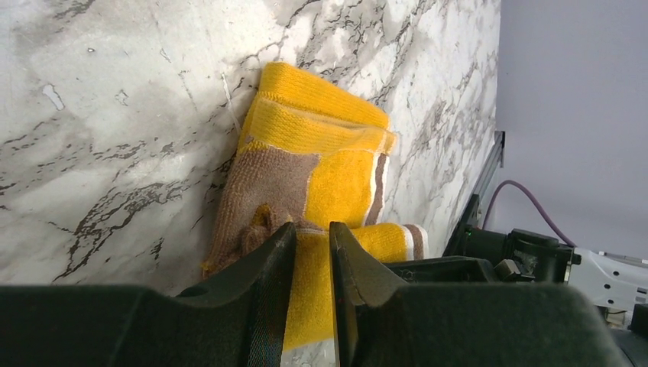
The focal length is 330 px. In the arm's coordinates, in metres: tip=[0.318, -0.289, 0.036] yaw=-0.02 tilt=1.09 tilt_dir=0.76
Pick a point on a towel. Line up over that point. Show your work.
Towel: pixel (318, 141)
Where the gripper would land: (307, 227)
Offset right in the picture ≈ 0.010 m
Offset up in the picture ≈ 0.038 m
Picture right, in the arm's axes = (cos(yaw), sin(yaw)) = (cos(-0.02), sin(-0.02)) = (1.000, -0.020)
Picture up, in the arm's axes = (-sin(yaw), cos(yaw)) = (0.020, 1.000)
Move = offset right · picture right + offset up · picture up = 0.010 · (1.000, -0.020) + 0.038 · (0.020, 1.000) = (0.011, 0.038) m
New position = tip + move = (0.318, -0.289) + (0.011, 0.038) = (0.329, -0.251) m
Length of the move = √(0.011² + 0.038²) = 0.040 m
Lined up already (within 0.02 m)? 0.040 ≥ 0.02, so no
